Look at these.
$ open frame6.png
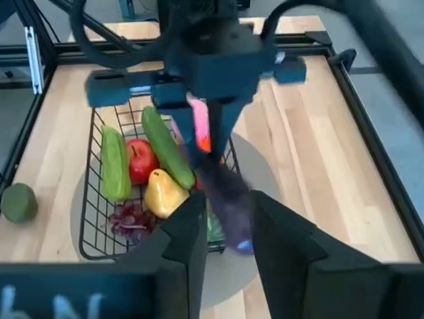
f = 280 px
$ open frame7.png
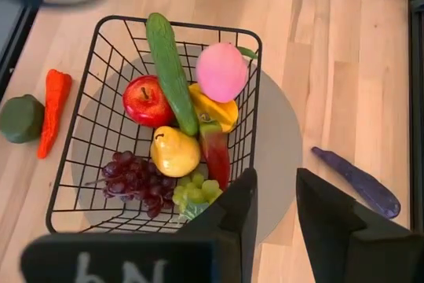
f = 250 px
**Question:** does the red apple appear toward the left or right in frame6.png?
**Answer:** Left

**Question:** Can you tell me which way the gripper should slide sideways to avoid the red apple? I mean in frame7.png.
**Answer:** Right

